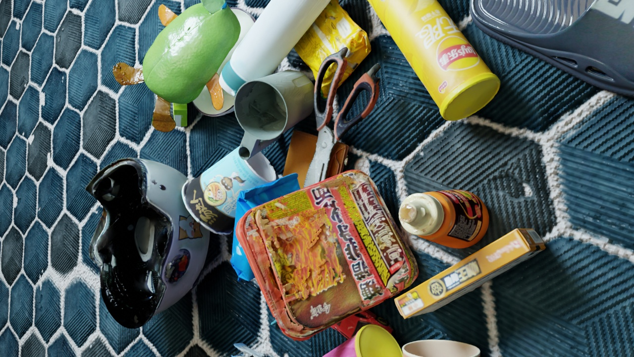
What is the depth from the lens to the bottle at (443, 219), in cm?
47.4
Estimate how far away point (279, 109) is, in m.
0.623
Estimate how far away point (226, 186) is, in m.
0.662
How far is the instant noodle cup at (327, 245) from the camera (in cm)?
56.2
